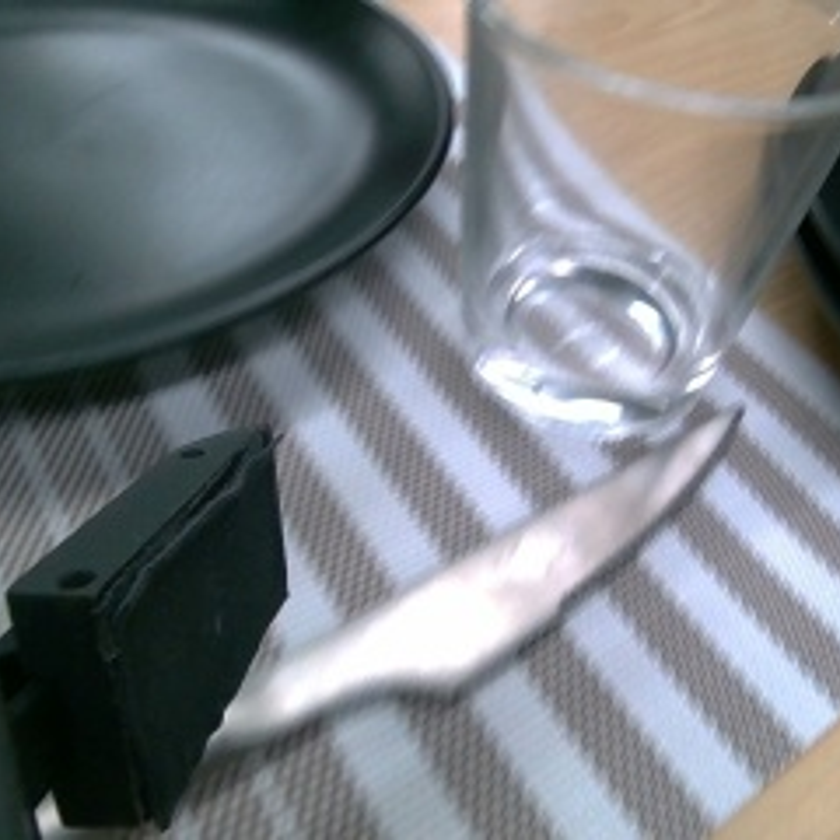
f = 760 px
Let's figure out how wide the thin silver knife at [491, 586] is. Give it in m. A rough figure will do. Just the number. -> 0.02
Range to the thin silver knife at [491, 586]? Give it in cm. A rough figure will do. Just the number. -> 15
